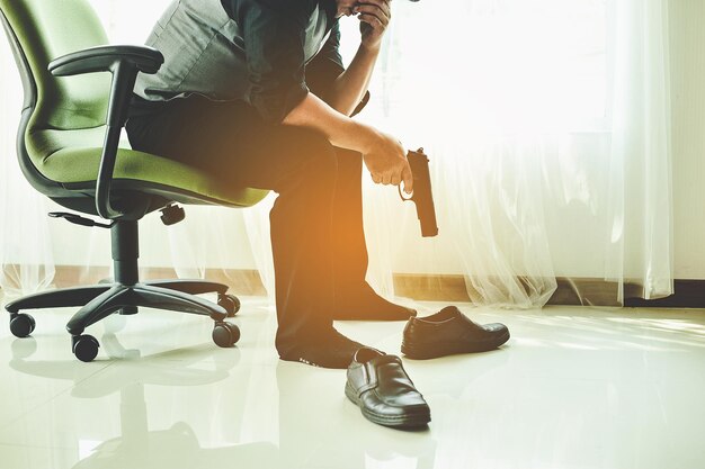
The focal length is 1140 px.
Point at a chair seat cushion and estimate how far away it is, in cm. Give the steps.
Location: (135, 168)
Opposite edges: (27, 145), (264, 197)
Size in pixels = √((264 - 27)² + (197 - 145)²) = 243 px
Physical size ≈ 56.0 cm
Depth = focal length × physical size / size in pixels = 1140 × 56.0 / 243 = 262.7 cm
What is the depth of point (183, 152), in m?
2.66
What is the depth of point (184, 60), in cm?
259.9
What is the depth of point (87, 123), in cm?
289.1
